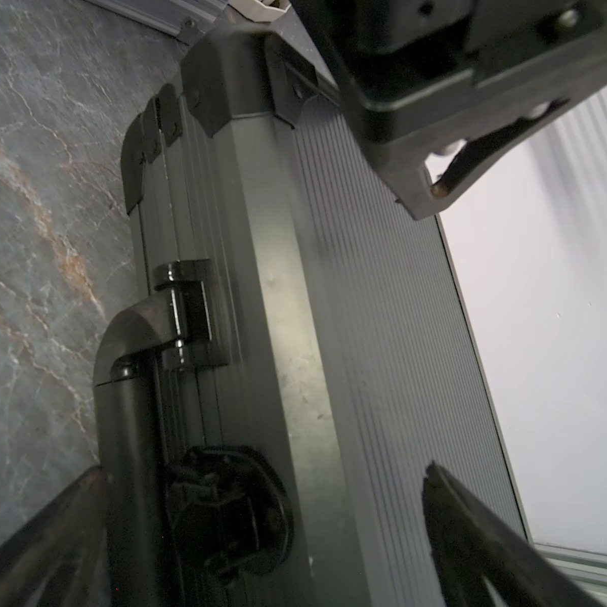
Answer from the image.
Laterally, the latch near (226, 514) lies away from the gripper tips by 1 centimeter left.
